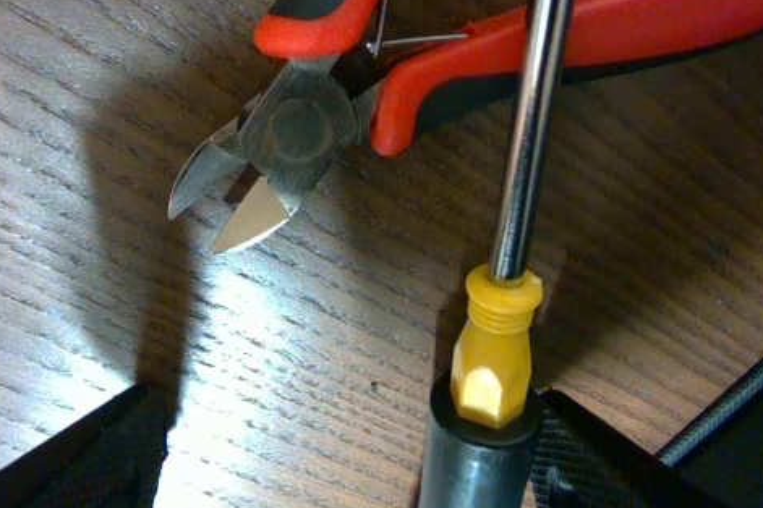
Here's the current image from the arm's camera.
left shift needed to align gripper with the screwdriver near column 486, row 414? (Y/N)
N
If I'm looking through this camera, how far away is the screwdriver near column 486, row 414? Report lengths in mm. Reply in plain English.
The camera sees the screwdriver near column 486, row 414 at a depth of 82 mm.
